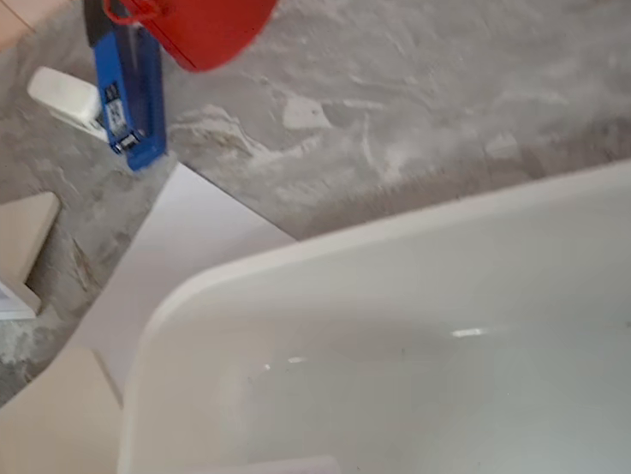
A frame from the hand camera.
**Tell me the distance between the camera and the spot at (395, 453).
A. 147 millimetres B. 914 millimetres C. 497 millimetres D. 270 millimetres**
D

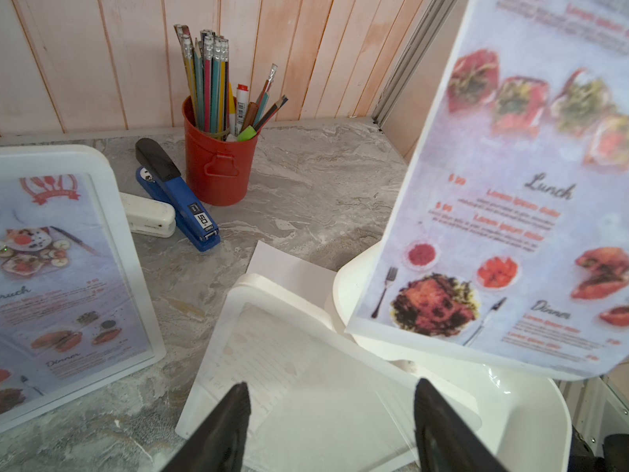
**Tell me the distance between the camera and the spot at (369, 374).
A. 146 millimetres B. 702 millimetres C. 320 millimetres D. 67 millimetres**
A

